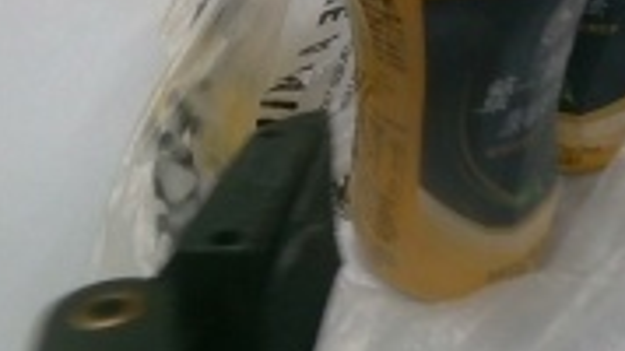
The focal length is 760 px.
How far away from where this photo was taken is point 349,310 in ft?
0.75

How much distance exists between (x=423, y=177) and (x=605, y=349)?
0.269ft

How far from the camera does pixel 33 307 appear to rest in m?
0.24

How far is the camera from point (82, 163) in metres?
0.28

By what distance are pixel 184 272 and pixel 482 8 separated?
8.9cm

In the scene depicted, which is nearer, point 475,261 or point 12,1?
point 475,261

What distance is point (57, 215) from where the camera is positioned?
26.5cm

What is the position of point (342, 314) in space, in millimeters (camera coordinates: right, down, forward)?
(10, 41, 229)

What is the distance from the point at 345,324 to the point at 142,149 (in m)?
0.10

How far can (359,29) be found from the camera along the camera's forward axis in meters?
0.16

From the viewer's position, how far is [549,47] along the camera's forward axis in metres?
0.15

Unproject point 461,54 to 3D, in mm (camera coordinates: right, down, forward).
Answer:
(30, -24, 150)

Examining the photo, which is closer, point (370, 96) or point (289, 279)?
point (289, 279)

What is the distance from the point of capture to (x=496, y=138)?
0.557 feet

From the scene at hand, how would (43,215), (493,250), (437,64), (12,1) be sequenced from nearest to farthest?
(437,64), (493,250), (43,215), (12,1)

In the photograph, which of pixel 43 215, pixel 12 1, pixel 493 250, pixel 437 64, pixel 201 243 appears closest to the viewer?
pixel 201 243

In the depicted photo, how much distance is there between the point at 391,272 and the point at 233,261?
0.479 feet

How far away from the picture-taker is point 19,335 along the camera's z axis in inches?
9.35

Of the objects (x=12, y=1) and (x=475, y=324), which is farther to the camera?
(x=12, y=1)

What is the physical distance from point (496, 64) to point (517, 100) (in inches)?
0.54

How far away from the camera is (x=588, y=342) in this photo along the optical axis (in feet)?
0.70

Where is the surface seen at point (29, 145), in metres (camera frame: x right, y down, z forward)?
(-0.097, -0.011, 0.286)
